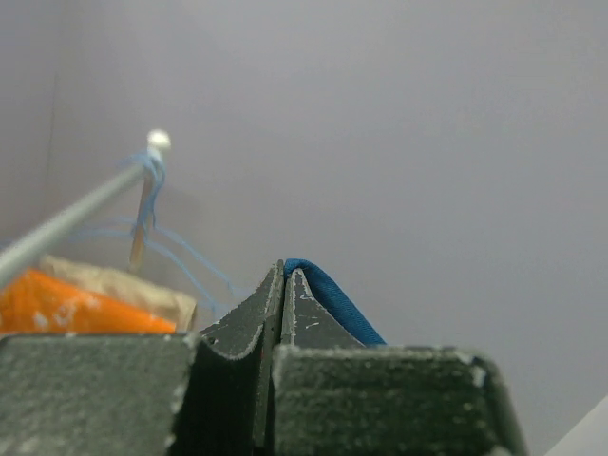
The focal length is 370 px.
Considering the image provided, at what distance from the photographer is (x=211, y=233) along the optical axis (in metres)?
0.641

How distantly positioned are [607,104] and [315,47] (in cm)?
43.0

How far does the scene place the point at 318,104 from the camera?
0.547 m

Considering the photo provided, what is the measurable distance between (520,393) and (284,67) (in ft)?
2.707

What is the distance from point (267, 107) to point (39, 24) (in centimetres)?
31.1

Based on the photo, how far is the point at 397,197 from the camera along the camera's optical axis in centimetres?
60.6

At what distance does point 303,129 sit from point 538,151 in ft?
1.196

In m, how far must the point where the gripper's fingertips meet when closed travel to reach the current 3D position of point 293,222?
0.482

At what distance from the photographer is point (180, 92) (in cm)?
54.4

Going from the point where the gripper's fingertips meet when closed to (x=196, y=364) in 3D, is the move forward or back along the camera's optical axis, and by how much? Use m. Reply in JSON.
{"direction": "back", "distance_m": 0.112}

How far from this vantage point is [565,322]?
712mm

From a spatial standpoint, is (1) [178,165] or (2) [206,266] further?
(2) [206,266]

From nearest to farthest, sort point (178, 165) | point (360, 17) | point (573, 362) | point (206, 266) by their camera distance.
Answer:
1. point (360, 17)
2. point (178, 165)
3. point (206, 266)
4. point (573, 362)

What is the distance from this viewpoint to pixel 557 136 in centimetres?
55.8

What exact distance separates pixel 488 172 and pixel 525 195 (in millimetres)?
79

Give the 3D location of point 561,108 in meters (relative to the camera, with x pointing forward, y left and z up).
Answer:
(0.539, -0.380, 0.179)

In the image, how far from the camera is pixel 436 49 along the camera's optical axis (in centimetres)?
50.9

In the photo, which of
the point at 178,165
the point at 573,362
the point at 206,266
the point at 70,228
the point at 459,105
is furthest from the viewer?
the point at 573,362

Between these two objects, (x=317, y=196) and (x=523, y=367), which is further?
(x=523, y=367)

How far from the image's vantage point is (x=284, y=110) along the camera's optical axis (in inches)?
21.74

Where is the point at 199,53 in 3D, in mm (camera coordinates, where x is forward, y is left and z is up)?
(521, 146, 250)

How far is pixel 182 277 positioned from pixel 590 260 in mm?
727

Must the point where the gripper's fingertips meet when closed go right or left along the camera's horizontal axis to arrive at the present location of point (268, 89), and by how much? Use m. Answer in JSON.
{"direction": "left", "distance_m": 0.044}

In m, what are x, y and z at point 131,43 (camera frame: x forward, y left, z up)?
(0.518, 0.241, 0.264)

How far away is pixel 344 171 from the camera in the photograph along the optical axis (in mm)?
590

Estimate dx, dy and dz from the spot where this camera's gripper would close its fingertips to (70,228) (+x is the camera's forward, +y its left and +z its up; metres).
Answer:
(0.155, 0.186, 0.019)

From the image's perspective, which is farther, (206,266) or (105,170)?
(206,266)
